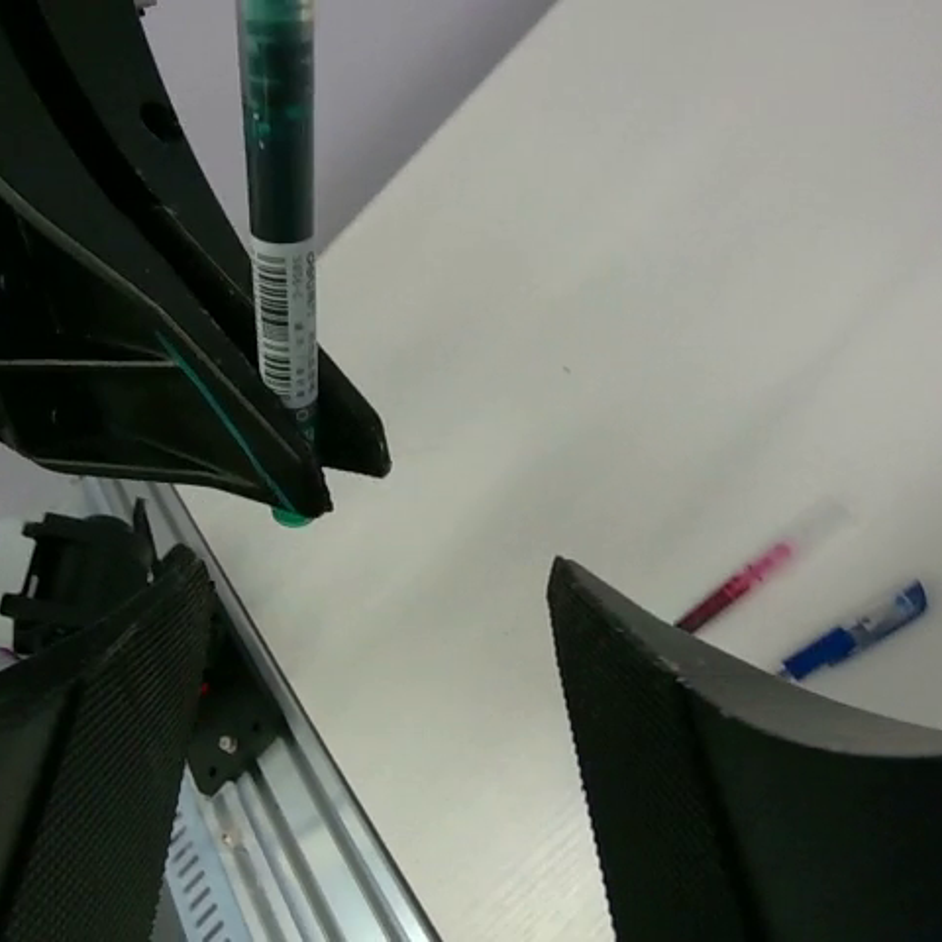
[request] What direction, left or right, puts the gripper in line with the red pen? Reply in plain English.
[reply] Hmm, right.
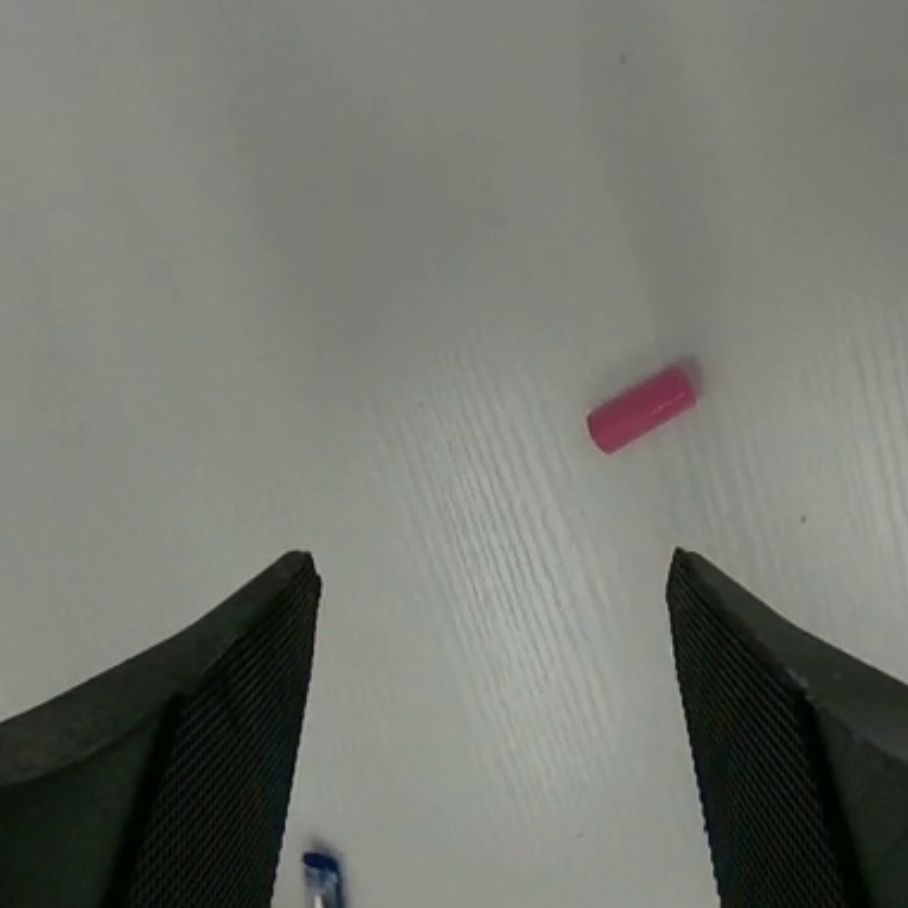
[request] What direction, left or right, puts the gripper in line with the pen? Reply in plain English.
[reply] Hmm, left.
